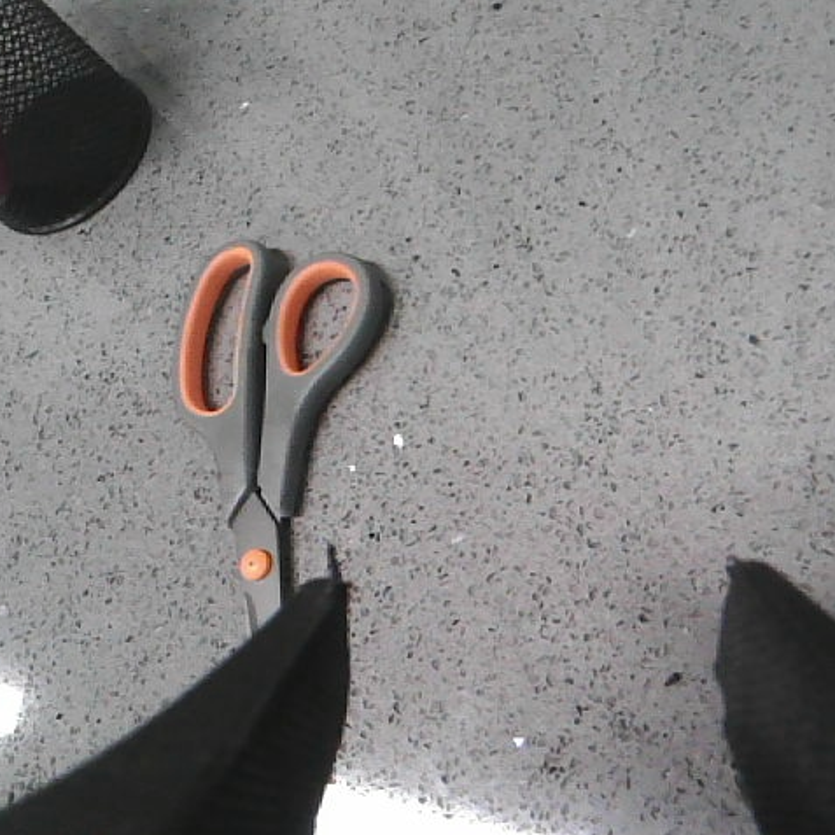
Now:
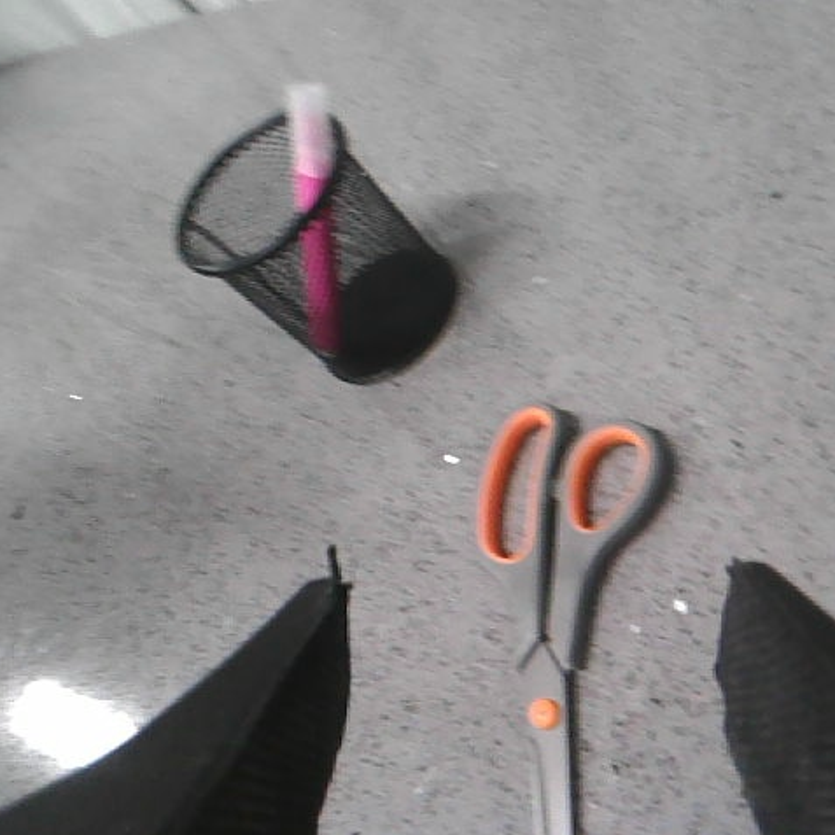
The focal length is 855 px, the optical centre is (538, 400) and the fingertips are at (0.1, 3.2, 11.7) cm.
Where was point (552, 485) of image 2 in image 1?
[260, 329]
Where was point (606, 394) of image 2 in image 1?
[319, 228]
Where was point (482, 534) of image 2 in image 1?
[185, 389]
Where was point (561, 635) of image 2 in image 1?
[272, 484]
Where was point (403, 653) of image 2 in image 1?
[102, 524]
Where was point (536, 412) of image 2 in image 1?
[241, 251]
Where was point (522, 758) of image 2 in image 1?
[236, 612]
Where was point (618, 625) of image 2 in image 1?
[334, 467]
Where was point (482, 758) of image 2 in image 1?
[193, 619]
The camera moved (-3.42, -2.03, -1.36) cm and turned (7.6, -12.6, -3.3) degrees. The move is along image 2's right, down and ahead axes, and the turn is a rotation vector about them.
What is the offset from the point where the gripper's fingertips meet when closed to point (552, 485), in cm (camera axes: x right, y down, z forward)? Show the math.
In image 1: (260, 329)
Lens distortion: small
With the camera's turn undone = (260, 329) rotated by (-7.6, 12.6, 3.3) degrees = (459, 434)
Parallax in x = 459 − 552 = -93 px
Pixels from centre = 459 − 538 = -79 px
Depth = (focal length × move right − pixels from centre × move ahead) / parallax = (855 × (-3.42) − (-79) × (-1.36)) / (-93) = (-2924.1 − 107.44) / (-93) = -3031.54 / (-93) = 32.6 cm
Right of the camera = (x − centre x) × depth / focal length = (552 − 538) × 32.6 / 855 = 0.5 cm
Down from the camera = (y − centre y) × depth / focal length = (485 − 400) × 32.6 / 855 = 3.2 cm
From the fingertips = (right, down, depth) − fingertips = (0.5, 3.2, 32.6) − (0.1, 3.2, 11.7) = (0.4, 0.0, 20.9) cm
Between the fingers? no
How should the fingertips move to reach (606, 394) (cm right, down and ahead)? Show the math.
In image 1: (319, 228)
Lens distortion: small
With the camera's turn undone = (319, 228) rotated by (-7.6, 12.6, 3.3) degrees = (520, 341)
Parallax in x = 520 − 606 = -86 px
Pixels from centre = 520 − 538 = -18 px
Depth = (focal length × move right − pixels from centre × move ahead) / parallax = (855 × (-3.42) − (-18) × (-1.36)) / (-86) = (-2924.1 − 24.48) / (-86) = -2948.58 / (-86) = 34.3 cm
Right of the camera = (x − centre x) × depth / focal length = (606 − 538) × 34.3 / 855 = 2.7 cm
Down from the camera = (y − centre y) × depth / focal length = (394 − 400) × 34.3 / 855 = -0.2 cm
From the fingertips = (right, down, depth) − fingertips = (2.7, -0.2, 34.3) − (0.1, 3.2, 11.7) = (2.6, -3.4, 22.6) cm
Between the fingers? no
